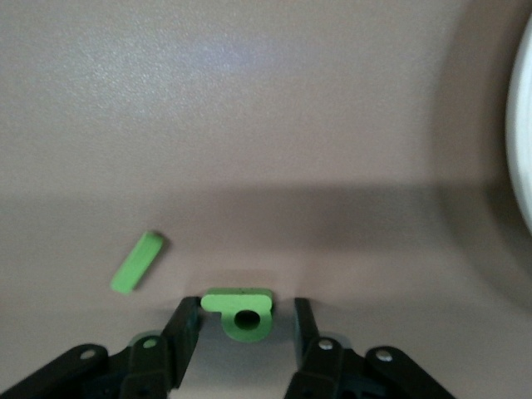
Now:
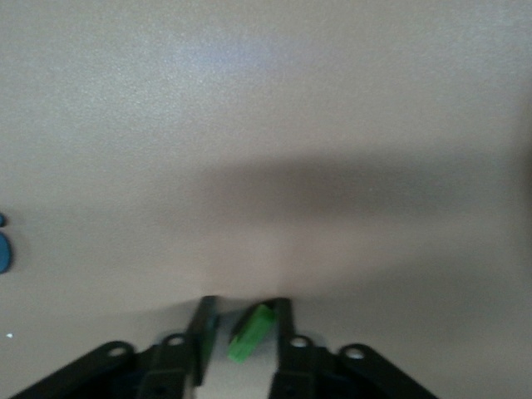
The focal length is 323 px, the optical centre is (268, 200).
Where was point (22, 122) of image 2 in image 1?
out of view
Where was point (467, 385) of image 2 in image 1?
[359, 340]
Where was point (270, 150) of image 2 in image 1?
[166, 62]
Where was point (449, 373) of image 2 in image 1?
[341, 325]
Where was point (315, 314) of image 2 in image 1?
[204, 245]
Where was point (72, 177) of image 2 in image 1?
out of view
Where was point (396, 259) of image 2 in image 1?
[290, 193]
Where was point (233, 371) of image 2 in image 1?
[116, 300]
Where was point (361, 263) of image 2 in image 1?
[254, 194]
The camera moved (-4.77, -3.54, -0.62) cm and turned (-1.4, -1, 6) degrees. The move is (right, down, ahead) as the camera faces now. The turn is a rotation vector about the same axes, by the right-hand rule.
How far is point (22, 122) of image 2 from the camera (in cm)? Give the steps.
In image 1: out of view, so can't triangulate
Depth by eye: about 14.1 cm
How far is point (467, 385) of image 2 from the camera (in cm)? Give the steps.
In image 1: (359, 340)
Lens distortion: small
With the camera's turn undone = (359, 340) rotated by (1.4, 1, -6) degrees = (378, 321)
Disparity in x = 378 - 467 = -89 px
Pixels from centre = 378 - 268 = 110 px
Depth = (focal length * move right - pixels from centre * move ahead) / disparity = (323 * (-4.77) - 110 * (-0.62)) / (-89) = (-1540.71 - (-68.2)) / (-89) = -1472.51 / (-89) = 16.5 cm
